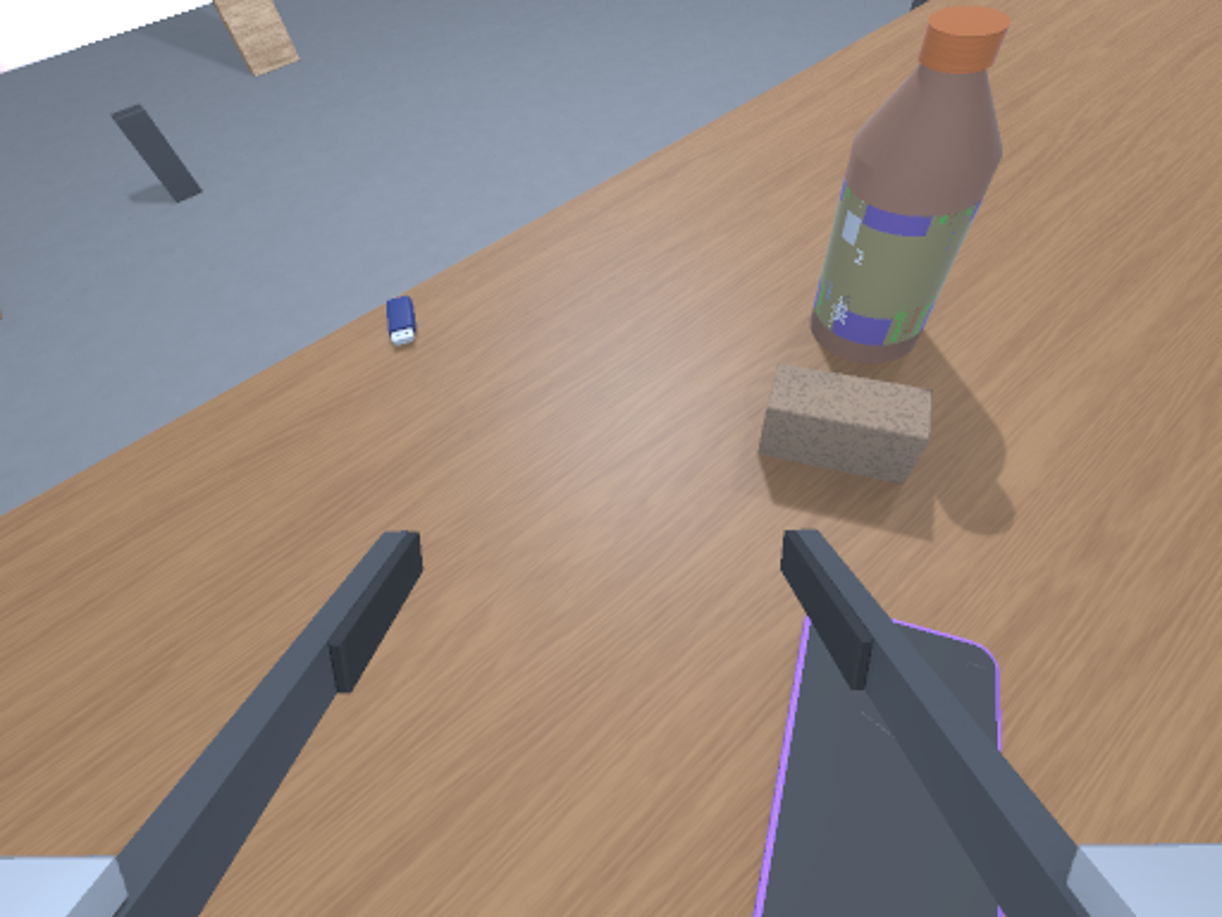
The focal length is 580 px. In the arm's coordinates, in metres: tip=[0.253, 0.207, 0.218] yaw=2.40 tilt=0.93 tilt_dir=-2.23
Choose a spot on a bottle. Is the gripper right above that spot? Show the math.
Bottle: pixel (912, 192)
Spot straight below the gripper: (642, 711)
Offset right in the image ≈ 0.134 m
Offset up in the image ≈ 0.192 m
Image right, in the arm's axes = (cos(yaw), sin(yaw)) = (cos(2.40), sin(2.40)) = (-0.737, 0.675)
Image up, in the arm's axes = (-sin(yaw), cos(yaw)) = (-0.675, -0.737)
Move = offset right × image right + offset up × image up = 0.134 × (-0.737, 0.675) + 0.192 × (-0.675, -0.737) = (-0.228, -0.051) m
New position = tip + move = (0.253, 0.207) + (-0.228, -0.051) = (0.025, 0.156) m
Length of the move = √((-0.228)² + (-0.051)²) = 0.234 m
Lined up (within 0.02 m)? 0.234 ≥ 0.02, so no
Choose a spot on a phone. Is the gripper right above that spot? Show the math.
Phone: pixel (869, 798)
Spot straight below the gripper: (642, 711)
Offset right in the image ≈ 0.083 m
Offset up in the image ≈ -0.034 m
Image right, in the arm's axes = (cos(yaw), sin(yaw)) = (cos(2.40), sin(2.40)) = (-0.737, 0.675)
Image up, in the arm's axes = (-sin(yaw), cos(yaw)) = (-0.675, -0.737)
Move = offset right × image right + offset up × image up = 0.083 × (-0.737, 0.675) + (-0.034) × (-0.675, -0.737) = (-0.038, 0.081) m
New position = tip + move = (0.253, 0.207) + (-0.038, 0.081) = (0.215, 0.288) m
Length of the move = √((-0.038)² + 0.081²) = 0.089 m
Lined up (within 0.02 m)? 0.089 ≥ 0.02, so no
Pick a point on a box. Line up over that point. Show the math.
Box: pixel (846, 423)
Spot straight below the gripper: (642, 711)
Offset right in the image ≈ 0.102 m
Offset up in the image ≈ 0.117 m
Image right, in the arm's axes = (cos(yaw), sin(yaw)) = (cos(2.40), sin(2.40)) = (-0.737, 0.675)
Image up, in the arm's axes = (-sin(yaw), cos(yaw)) = (-0.675, -0.737)
Move = offset right × image right + offset up × image up = 0.102 × (-0.737, 0.675) + 0.117 × (-0.675, -0.737) = (-0.154, -0.017) m
New position = tip + move = (0.253, 0.207) + (-0.154, -0.017) = (0.099, 0.190) m
Length of the move = √((-0.154)² + (-0.017)²) = 0.155 m
Lined up to begin with (within 0.02 m)? 0.155 ≥ 0.02, so no
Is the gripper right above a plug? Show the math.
Plug: pixel (402, 321)
Spot straight below the gripper: (642, 711)
Offset right in the image ≈ -0.154 m
Offset up in the image ≈ 0.251 m
Image right, in the arm's axes = (cos(yaw), sin(yaw)) = (cos(2.40), sin(2.40)) = (-0.737, 0.675)
Image up, in the arm's axes = (-sin(yaw), cos(yaw)) = (-0.675, -0.737)
Move = offset right × image right + offset up × image up = -0.154 × (-0.737, 0.675) + 0.251 × (-0.675, -0.737) = (-0.056, -0.289) m
New position = tip + move = (0.253, 0.207) + (-0.056, -0.289) = (0.197, -0.082) m
Length of the move = √((-0.056)² + (-0.289)²) = 0.294 m
Lined up (within 0.02 m)? 0.294 ≥ 0.02, so no
